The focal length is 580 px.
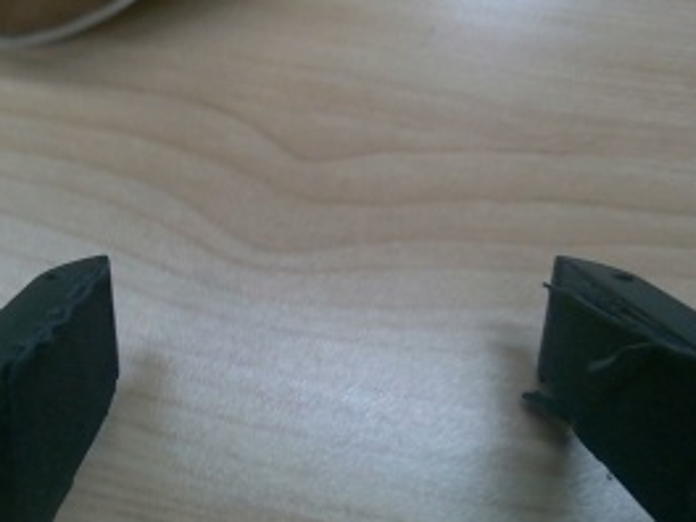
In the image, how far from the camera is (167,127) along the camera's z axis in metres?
0.134

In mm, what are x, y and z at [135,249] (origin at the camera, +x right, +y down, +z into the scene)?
(-46, -3, 119)

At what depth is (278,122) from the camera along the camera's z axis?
0.448ft

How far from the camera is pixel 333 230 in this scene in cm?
12.5

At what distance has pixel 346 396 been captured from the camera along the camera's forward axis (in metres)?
0.109

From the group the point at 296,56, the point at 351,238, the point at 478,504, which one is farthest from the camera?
the point at 296,56

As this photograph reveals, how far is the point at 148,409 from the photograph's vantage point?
105mm

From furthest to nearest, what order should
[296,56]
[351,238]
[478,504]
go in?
[296,56], [351,238], [478,504]

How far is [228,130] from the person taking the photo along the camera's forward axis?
0.135m

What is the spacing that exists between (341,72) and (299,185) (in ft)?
0.119

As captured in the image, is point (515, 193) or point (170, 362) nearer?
point (170, 362)

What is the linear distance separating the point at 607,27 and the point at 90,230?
14.1cm

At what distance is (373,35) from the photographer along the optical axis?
0.152 metres

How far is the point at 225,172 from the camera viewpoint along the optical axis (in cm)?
12.9

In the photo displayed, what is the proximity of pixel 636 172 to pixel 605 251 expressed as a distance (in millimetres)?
23

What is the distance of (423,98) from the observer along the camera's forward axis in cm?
14.2

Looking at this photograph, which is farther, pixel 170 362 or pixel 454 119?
pixel 454 119

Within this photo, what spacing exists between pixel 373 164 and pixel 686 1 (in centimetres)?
10.2

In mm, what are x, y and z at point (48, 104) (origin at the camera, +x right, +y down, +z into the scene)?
(-76, -40, 136)

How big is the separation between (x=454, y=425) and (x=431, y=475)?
0.010m

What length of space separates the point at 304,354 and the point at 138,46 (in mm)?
95

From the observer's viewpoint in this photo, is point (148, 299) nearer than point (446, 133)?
Yes

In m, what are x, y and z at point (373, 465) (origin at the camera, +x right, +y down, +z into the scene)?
(0.004, 0.037, 0.104)
